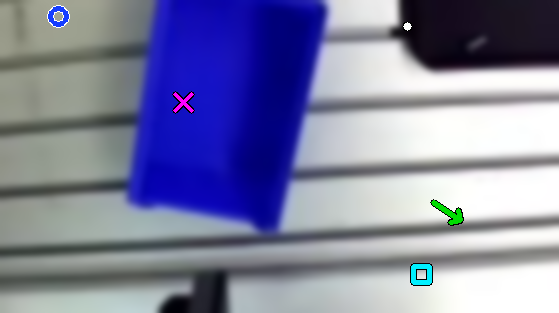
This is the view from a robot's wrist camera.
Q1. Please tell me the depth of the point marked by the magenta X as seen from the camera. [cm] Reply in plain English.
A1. Somewhere near 54.1 cm.

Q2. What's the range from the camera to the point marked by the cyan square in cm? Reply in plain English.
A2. Roughly 57.3 cm from the viewpoint.

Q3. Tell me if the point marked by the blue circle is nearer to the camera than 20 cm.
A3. no

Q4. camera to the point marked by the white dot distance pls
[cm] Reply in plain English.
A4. Maybe 51.7 cm.

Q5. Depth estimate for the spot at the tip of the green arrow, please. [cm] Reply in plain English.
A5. Approximately 57.0 cm.

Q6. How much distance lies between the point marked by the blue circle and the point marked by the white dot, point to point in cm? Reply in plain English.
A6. Roughly 24.6 cm.

